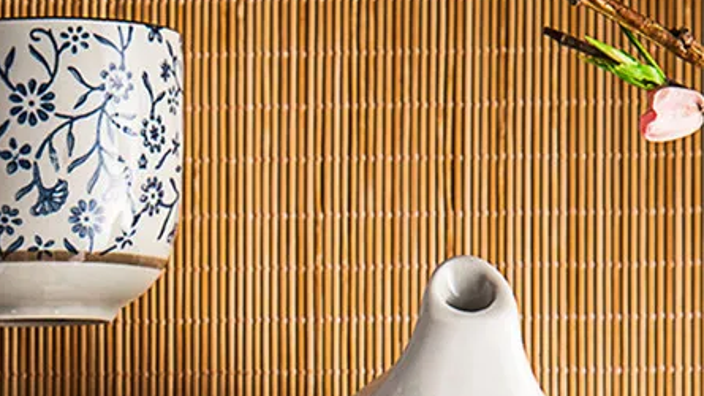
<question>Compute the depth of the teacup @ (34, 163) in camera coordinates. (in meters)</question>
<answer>0.633</answer>
